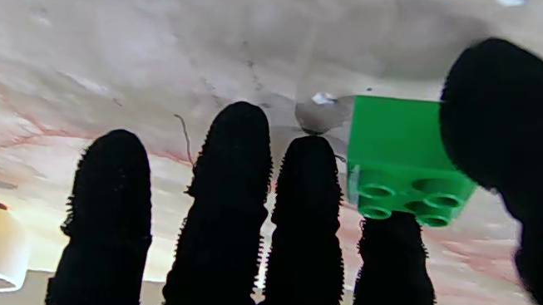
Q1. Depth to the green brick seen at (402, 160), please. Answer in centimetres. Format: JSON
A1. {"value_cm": 10.6}

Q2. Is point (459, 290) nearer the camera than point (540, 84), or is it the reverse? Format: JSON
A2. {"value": "point (540, 84)"}

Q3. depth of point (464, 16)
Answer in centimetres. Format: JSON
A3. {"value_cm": 8.9}

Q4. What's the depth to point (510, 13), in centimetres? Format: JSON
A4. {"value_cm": 8.5}

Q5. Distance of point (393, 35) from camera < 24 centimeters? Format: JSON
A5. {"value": true}

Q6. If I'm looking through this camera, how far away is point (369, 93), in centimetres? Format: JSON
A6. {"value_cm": 11.4}

